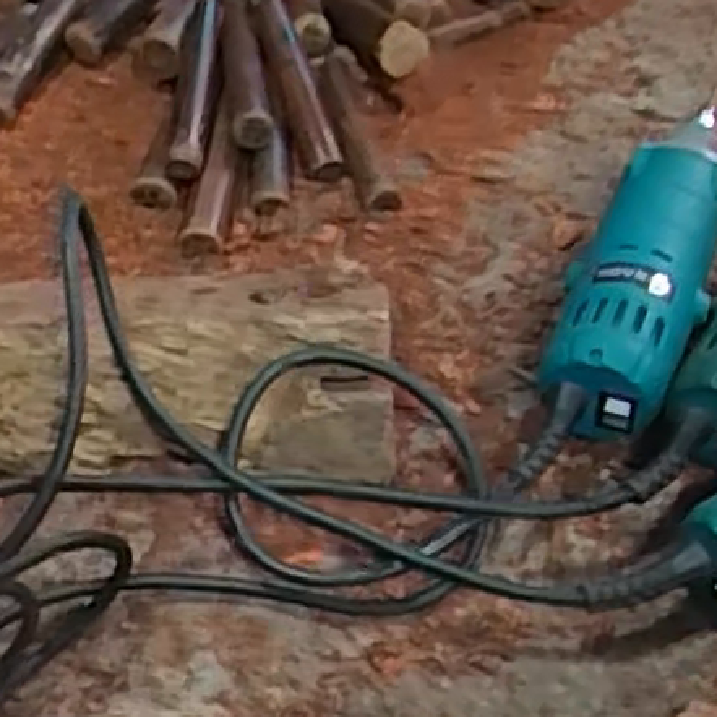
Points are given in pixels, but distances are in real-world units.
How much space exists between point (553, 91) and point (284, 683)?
1.235ft

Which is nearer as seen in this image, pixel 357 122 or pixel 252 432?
pixel 252 432

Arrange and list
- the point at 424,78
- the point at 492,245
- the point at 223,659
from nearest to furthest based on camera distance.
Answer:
the point at 223,659 < the point at 492,245 < the point at 424,78

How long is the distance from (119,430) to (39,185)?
18.6cm

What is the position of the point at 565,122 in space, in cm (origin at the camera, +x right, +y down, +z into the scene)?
(11.1, -12.5, 64.9)

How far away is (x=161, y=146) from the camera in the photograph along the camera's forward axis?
2.011ft

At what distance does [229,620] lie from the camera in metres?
0.462

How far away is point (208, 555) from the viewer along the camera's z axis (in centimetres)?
48.1

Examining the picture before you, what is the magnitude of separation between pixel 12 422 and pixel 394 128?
10.50 inches

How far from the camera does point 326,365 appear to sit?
484mm

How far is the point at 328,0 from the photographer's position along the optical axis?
69.8 centimetres

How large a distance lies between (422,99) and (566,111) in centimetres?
7.9

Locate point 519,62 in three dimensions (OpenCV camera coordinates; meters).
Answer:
(0.090, -0.165, 0.682)

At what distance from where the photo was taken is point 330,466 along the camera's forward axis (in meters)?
0.485

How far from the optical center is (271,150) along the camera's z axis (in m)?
0.613

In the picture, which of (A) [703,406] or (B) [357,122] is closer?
(A) [703,406]

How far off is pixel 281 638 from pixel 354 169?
261mm

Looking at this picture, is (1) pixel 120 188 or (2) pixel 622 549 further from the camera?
(1) pixel 120 188

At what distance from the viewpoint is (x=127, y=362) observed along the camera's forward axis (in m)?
0.491

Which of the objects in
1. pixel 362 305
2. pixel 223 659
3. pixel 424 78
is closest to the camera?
pixel 223 659

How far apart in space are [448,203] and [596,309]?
0.146 metres

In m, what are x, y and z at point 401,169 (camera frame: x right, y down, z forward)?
(0.022, -0.098, 0.629)

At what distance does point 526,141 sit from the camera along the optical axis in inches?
25.23
